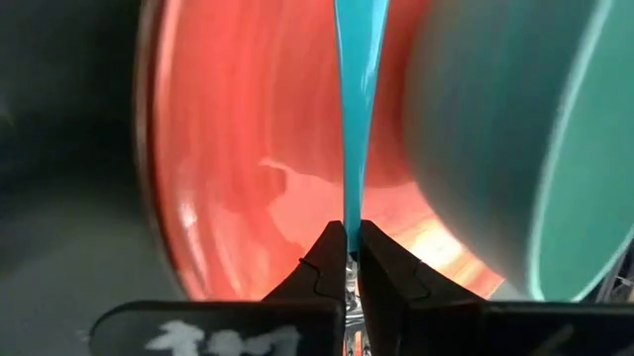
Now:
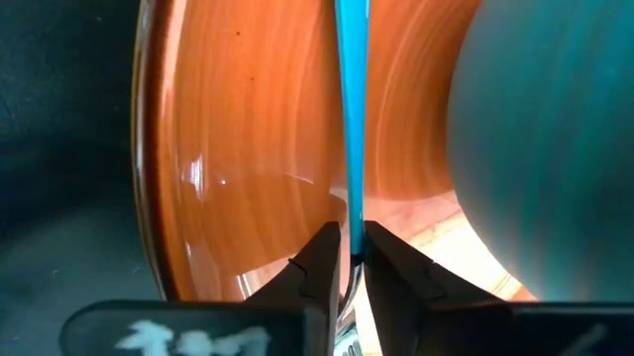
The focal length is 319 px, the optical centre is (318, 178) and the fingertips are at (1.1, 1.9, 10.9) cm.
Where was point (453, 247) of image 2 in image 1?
[421, 237]
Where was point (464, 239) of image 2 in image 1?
[430, 228]
